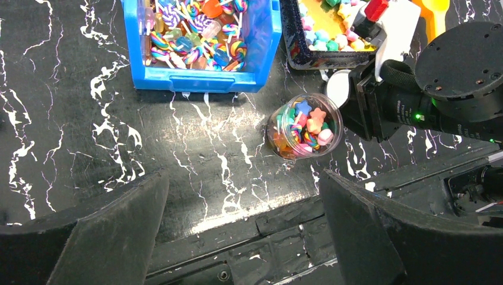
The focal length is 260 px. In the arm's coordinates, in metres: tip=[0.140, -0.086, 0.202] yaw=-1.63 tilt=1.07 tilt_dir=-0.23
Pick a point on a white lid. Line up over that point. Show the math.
White lid: at (337, 83)
Where the gripper would land: (199, 182)
Error right in the picture ≈ 0.215 m
Error up in the picture ≈ 0.161 m
Picture right, in the arm's axes = (cos(yaw), sin(yaw)) = (cos(-1.63), sin(-1.63)) = (-0.059, -0.998)
Picture up, in the arm's axes = (-sin(yaw), cos(yaw)) = (0.998, -0.059)
Move = error right × picture right + error up × picture up = 0.215 × (-0.059, -0.998) + 0.161 × (0.998, -0.059) = (0.148, -0.224) m
New position = tip + move = (0.140, -0.086) + (0.148, -0.224) = (0.288, -0.310) m
Length of the move = √(0.148² + (-0.224)²) = 0.268 m
Lined up already (within 0.02 m)? 0.268 ≥ 0.02, so no
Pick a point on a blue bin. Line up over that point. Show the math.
Blue bin: at (156, 78)
Where the gripper would land: (199, 182)
Error right in the picture ≈ -0.058 m
Error up in the picture ≈ 0.111 m
Picture right, in the arm's axes = (cos(yaw), sin(yaw)) = (cos(-1.63), sin(-1.63)) = (-0.059, -0.998)
Picture up, in the arm's axes = (-sin(yaw), cos(yaw)) = (0.998, -0.059)
Move = error right × picture right + error up × picture up = -0.058 × (-0.059, -0.998) + 0.111 × (0.998, -0.059) = (0.114, 0.051) m
New position = tip + move = (0.140, -0.086) + (0.114, 0.051) = (0.254, -0.035) m
Length of the move = √(0.114² + 0.051²) = 0.125 m
Lined up already (within 0.02 m)? 0.125 ≥ 0.02, so no
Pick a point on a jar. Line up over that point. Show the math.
Jar: at (292, 142)
Where the gripper would land: (199, 182)
Error right in the picture ≈ 0.109 m
Error up in the picture ≈ 0.052 m
Picture right, in the arm's axes = (cos(yaw), sin(yaw)) = (cos(-1.63), sin(-1.63)) = (-0.059, -0.998)
Picture up, in the arm's axes = (-sin(yaw), cos(yaw)) = (0.998, -0.059)
Move = error right × picture right + error up × picture up = 0.109 × (-0.059, -0.998) + 0.052 × (0.998, -0.059) = (0.045, -0.112) m
New position = tip + move = (0.140, -0.086) + (0.045, -0.112) = (0.185, -0.198) m
Length of the move = √(0.045² + (-0.112)²) = 0.121 m
Lined up already (within 0.02 m)? 0.121 ≥ 0.02, so no
